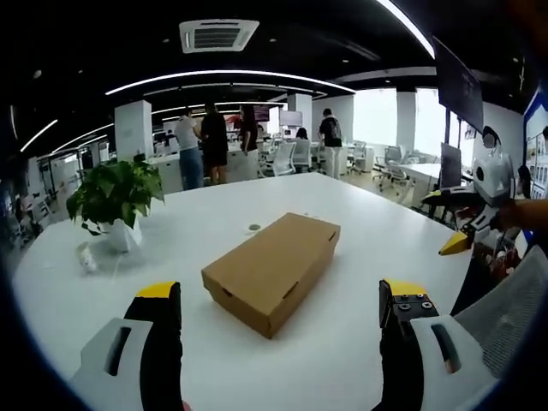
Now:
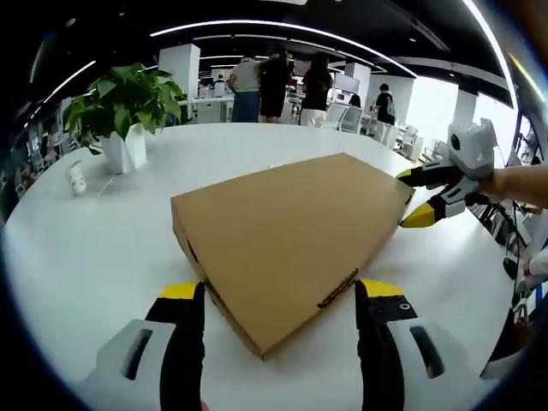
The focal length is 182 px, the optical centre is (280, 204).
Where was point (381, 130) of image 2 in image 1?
[330, 155]
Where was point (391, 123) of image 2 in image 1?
[339, 145]
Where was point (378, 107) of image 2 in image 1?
[323, 134]
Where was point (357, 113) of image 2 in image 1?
[305, 144]
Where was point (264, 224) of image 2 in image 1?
[253, 271]
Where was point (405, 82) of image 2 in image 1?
[346, 100]
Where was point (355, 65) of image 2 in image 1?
[296, 96]
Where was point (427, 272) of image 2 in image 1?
[365, 273]
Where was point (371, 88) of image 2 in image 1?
[315, 115]
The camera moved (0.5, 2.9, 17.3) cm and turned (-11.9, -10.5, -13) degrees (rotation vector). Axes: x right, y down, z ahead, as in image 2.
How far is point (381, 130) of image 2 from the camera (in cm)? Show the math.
Match in image 1: (330, 155)
Lens distortion: too large to triangulate
Depth ≈ 294.5 cm
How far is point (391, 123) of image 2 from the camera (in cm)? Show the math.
Match in image 1: (339, 145)
Lens distortion: too large to triangulate
Depth ≈ 274.7 cm
